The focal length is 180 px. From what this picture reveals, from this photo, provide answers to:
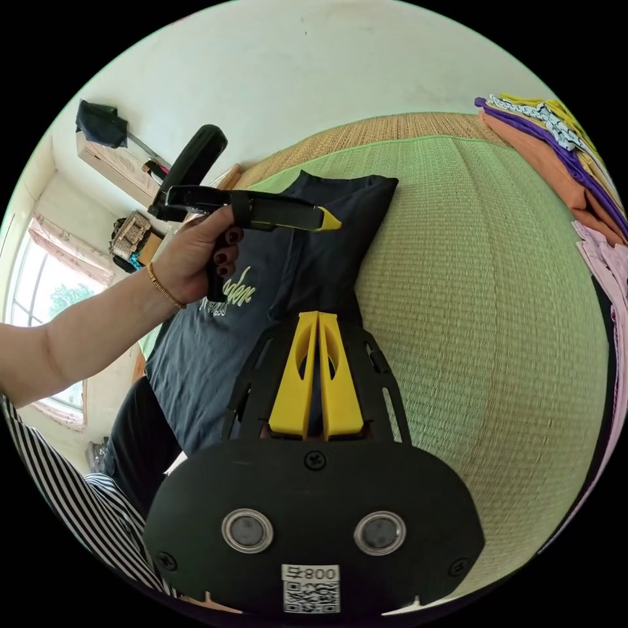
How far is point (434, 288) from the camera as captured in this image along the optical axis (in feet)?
0.595

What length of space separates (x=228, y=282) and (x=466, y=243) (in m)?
0.454

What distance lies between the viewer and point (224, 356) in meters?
0.306

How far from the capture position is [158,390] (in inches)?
15.62

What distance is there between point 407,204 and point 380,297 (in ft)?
0.556

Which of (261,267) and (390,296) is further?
(261,267)

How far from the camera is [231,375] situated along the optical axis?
10.96 inches

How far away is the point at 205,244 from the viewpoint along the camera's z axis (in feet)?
0.473

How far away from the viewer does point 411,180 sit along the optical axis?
248mm

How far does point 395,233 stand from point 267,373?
24.8 centimetres

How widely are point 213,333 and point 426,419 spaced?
0.391m

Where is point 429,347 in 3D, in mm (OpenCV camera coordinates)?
(114, 30, 165)

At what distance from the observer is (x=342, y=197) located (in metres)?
0.305

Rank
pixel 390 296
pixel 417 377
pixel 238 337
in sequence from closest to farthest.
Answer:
pixel 417 377 → pixel 390 296 → pixel 238 337

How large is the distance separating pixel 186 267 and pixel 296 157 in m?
0.678

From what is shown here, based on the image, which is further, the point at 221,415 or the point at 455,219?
the point at 221,415

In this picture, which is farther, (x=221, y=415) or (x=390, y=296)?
(x=221, y=415)

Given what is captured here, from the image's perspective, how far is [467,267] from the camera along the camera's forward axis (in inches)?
6.51

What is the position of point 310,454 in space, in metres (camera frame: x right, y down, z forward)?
(-0.002, 0.041, 0.046)

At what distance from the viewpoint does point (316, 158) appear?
1.471 feet

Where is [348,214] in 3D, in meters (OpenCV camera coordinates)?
(0.053, -0.171, 0.273)

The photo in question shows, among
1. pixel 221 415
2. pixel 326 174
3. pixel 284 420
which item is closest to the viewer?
pixel 284 420

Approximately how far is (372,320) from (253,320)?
0.196m
